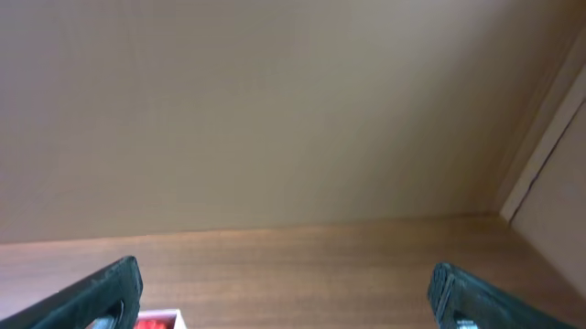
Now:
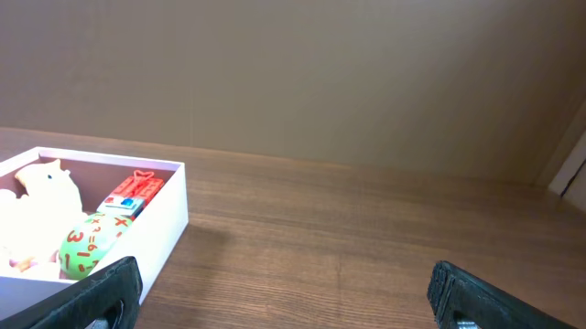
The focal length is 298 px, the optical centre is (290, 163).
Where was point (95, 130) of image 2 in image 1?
[85, 233]
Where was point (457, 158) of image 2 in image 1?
[419, 203]
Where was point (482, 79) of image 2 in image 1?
[432, 142]
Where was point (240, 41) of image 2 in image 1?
[204, 146]
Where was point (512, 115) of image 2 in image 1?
[461, 164]
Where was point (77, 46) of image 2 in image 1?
[50, 172]
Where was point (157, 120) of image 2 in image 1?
[141, 217]
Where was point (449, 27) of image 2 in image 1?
[395, 108]
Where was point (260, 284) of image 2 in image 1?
out of view
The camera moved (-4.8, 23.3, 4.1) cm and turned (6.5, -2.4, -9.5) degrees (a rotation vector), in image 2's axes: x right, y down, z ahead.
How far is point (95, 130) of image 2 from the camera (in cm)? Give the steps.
Same point in image 1: (85, 233)
Lens distortion: small
Corrected for the turn = (85, 233) rotated by (-6.5, 2.4, 9.5) degrees = (86, 233)
Disparity in y = 233 - 130 = 103 px
Pixels from centre = 233 - 163 = 70 px
Depth = (focal length · move down - pixels from centre · move ahead) / disparity = (298 · 23.3 - 70 · 4.1) / 103 = (6943.4 - 287) / 103 = 6656.4 / 103 = 64.6 cm
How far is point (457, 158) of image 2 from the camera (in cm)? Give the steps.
Same point in image 1: (419, 203)
Lens distortion: small
Corrected for the turn = (419, 203) rotated by (-6.5, 2.4, 9.5) degrees = (426, 262)
Disparity in y = 262 - 158 = 104 px
Pixels from centre = 262 - 163 = 99 px
Depth = (focal length · move down - pixels from centre · move ahead) / disparity = (298 · 23.3 - 99 · 4.1) / 104 = (6943.4 - 405.9) / 104 = 6537.5 / 104 = 62.9 cm
